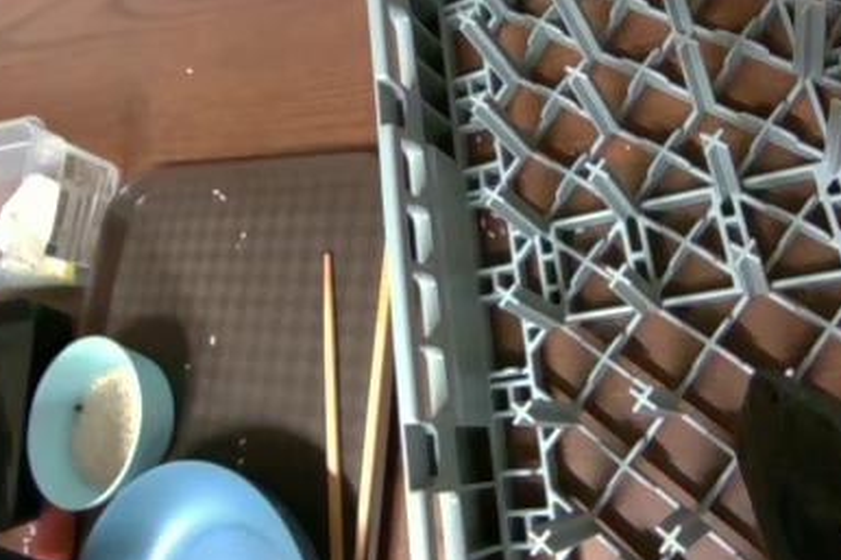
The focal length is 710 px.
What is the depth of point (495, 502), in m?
0.381
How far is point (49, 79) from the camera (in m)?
0.761
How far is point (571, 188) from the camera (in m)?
0.420
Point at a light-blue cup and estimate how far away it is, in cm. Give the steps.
Location: (92, 354)
Opposite edges: (58, 507), (135, 353)
Apparent size = √((135 − 58)² + (507 − 353)²) = 172 px
Physical size ≈ 12.9 cm
Distance = focal length × physical size / apparent size = 710 × 12.9 / 172 = 53.2 cm
